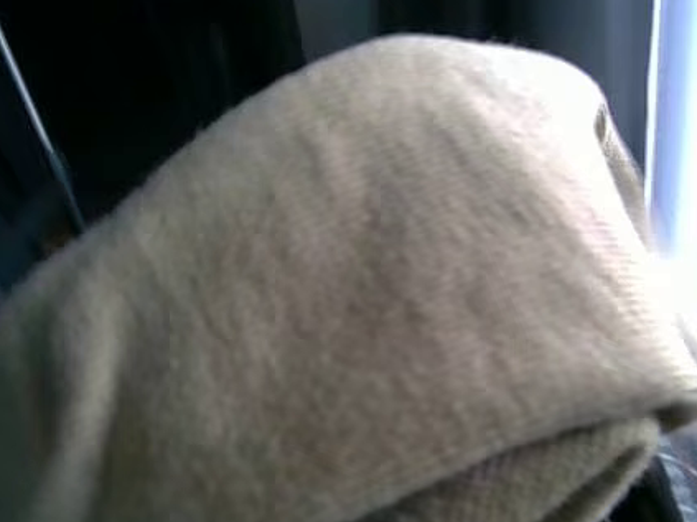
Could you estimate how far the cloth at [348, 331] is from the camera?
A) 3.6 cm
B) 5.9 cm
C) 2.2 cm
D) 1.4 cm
B
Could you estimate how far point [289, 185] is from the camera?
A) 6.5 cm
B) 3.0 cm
A
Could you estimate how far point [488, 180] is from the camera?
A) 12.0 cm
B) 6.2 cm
B
